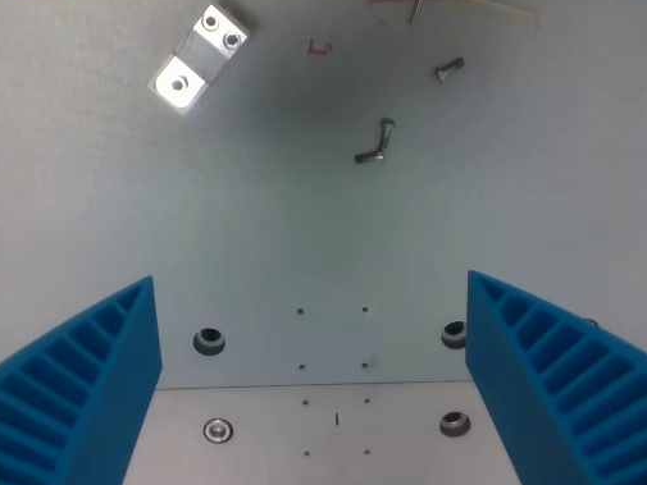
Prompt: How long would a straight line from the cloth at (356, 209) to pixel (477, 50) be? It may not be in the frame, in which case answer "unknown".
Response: unknown

Prompt: Give a pixel on the small metal bracket, and its distance along the optical axis in cm. It may not be in the frame, in which case answer "unknown".
Response: (200, 58), 28.1 cm

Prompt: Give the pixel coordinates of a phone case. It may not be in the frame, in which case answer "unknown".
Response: unknown

